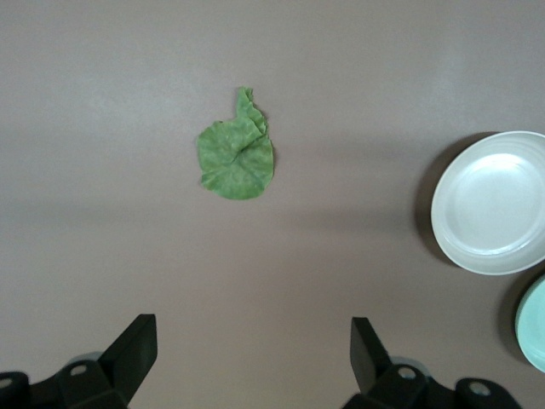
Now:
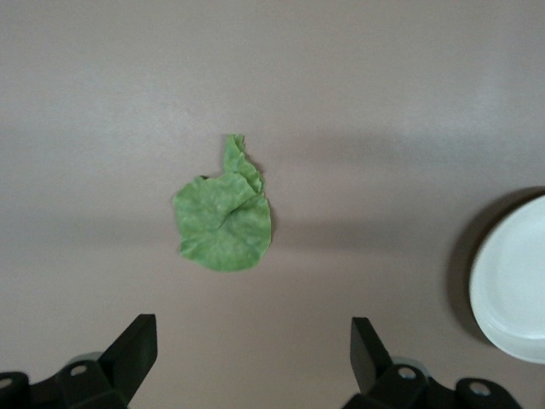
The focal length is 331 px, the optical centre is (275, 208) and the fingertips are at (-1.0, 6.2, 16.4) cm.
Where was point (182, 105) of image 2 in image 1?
[204, 64]
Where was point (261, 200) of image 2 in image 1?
[266, 141]
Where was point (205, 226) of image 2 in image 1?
[221, 160]
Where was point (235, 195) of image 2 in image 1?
[245, 135]
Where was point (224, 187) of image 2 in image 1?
[236, 128]
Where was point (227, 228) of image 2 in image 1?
[239, 163]
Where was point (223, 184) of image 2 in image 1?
[236, 126]
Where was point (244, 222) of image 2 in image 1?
[252, 158]
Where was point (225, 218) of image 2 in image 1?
[237, 154]
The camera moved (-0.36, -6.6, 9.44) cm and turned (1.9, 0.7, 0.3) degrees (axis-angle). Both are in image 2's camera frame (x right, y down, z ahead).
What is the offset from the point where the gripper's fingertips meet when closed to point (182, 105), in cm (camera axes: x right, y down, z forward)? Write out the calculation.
In image 1: (204, 64)
Lens distortion: small
Without the rotation = (204, 64) rotated by (-1.9, -0.7, -0.3) degrees = (200, 77)
Shift in y = 77 − 105 = -28 px
Pixels from centre = 77 − 208 = -131 px
Depth = (focal length × move down − pixels from centre × move ahead) / shift = (331 × (-6.6) − (-131) × 9.44) / (-28) = (-2184.6 − (-1236.64)) / (-28) = -947.96 / (-28) = 33.9 cm
Right of the camera = (x − centre x) × depth / focal length = (182 − 275) × 33.9 / 331 = -9.5 cm
Down from the camera = (y − centre y) × depth / focal length = (105 − 208) × 33.9 / 331 = -10.5 cm
Offset = (right, down, depth) − fingertips = (-9.5, -10.5, 33.9) − (-1.0, 6.2, 16.4) = (-8.5, -16.7, 17.5) cm
Would closing now pinch that exact spot? no
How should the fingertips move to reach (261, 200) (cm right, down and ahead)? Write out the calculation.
In image 1: (266, 141)
Lens distortion: small
Without the rotation = (266, 141) rotated by (-1.9, -0.7, -0.3) degrees = (262, 152)
Shift in y = 152 − 200 = -48 px
Pixels from centre = 152 − 208 = -56 px
Depth = (focal length × move down − pixels from centre × move ahead) / shift = (331 × (-6.6) − (-56) × 9.44) / (-48) = (-2184.6 − (-528.64)) / (-48) = -1655.96 / (-48) = 34.5 cm
Right of the camera = (x − centre x) × depth / focal length = (261 − 275) × 34.5 / 331 = -1.5 cm
Down from the camera = (y − centre y) × depth / focal length = (200 − 208) × 34.5 / 331 = -0.8 cm
Offset = (right, down, depth) − fingertips = (-1.5, -0.8, 34.5) − (-1.0, 6.2, 16.4) = (-0.5, -7.0, 18.1) cm
Would closing now pinch that exact spot? no
